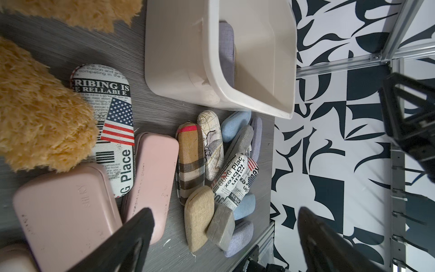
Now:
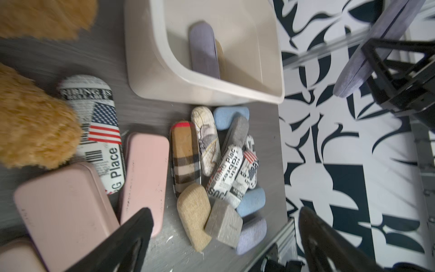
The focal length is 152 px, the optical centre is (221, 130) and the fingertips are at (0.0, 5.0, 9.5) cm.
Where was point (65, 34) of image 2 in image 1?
[104, 26]
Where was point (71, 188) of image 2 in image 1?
[82, 194]
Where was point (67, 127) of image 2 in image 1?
[86, 127]
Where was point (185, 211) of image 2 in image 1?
[194, 213]
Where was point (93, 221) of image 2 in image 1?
[102, 230]
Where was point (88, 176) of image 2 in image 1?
[100, 181]
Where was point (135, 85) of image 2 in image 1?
[152, 81]
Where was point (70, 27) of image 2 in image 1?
[110, 19]
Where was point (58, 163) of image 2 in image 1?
[71, 166]
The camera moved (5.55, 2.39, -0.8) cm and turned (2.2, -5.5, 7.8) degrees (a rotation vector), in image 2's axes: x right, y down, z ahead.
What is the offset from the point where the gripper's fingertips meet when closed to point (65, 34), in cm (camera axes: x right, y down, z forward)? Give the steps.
Match in image 1: (104, 26)
Lens distortion: small
Without the rotation = (104, 26) rotated by (-2.2, 5.5, -7.8) degrees = (117, 55)
Disparity in x = 117 − 65 = 52 px
Pixels from centre = 117 − 221 = -104 px
Depth = (focal length × move right − pixels from centre × move ahead) ÷ disparity = (152 × 5.55 − (-104) × (-0.8)) ÷ 52 = (843.6 − 83.2) ÷ 52 = 760.4 ÷ 52 = 14.6 cm
Right of the camera ≈ -15.1 cm
Down from the camera ≈ -8.7 cm
From the fingertips = (right, down, depth) − fingertips = (-15.1, -8.7, 14.6) − (0.0, 5.0, 9.5) = (-15.1, -13.7, 5.1) cm
Would closing now pinch that exact spot? no
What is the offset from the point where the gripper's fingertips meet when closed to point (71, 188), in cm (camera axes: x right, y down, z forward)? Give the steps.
Match in image 1: (82, 194)
Lens distortion: small
Without the rotation = (82, 194) rotated by (-2.2, 5.5, -7.8) degrees = (114, 212)
Disparity in x = 114 − 71 = 43 px
Pixels from centre = 114 − 221 = -107 px
Depth = (focal length × move right − pixels from centre × move ahead) ÷ disparity = (152 × 5.55 − (-107) × (-0.8)) ÷ 43 = (843.6 − 85.6) ÷ 43 = 758 ÷ 43 = 17.6 cm
Right of the camera ≈ -17.4 cm
Down from the camera ≈ 6.3 cm
From the fingertips = (right, down, depth) − fingertips = (-17.4, 6.3, 17.6) − (0.0, 5.0, 9.5) = (-17.4, 1.3, 8.1) cm
Would closing now pinch that exact spot? no
